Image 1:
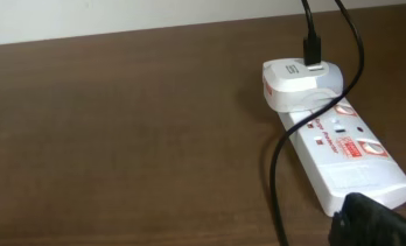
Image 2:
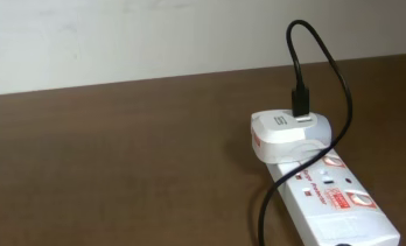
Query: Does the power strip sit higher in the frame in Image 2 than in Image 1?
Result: no
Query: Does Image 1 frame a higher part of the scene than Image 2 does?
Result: no
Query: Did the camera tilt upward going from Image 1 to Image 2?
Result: yes
